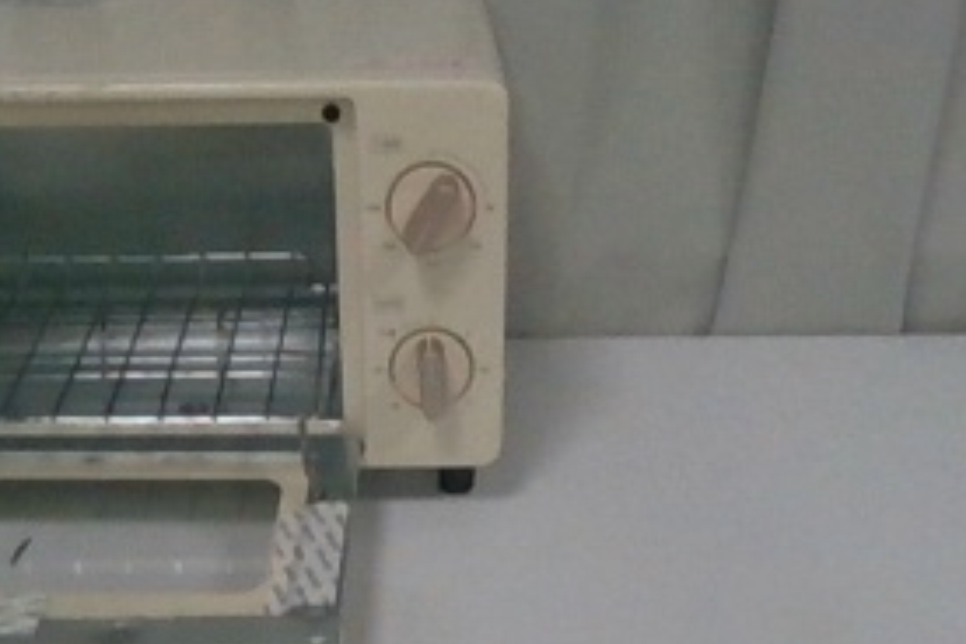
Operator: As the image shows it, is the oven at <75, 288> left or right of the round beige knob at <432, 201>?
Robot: left
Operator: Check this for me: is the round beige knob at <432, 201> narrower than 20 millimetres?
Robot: No
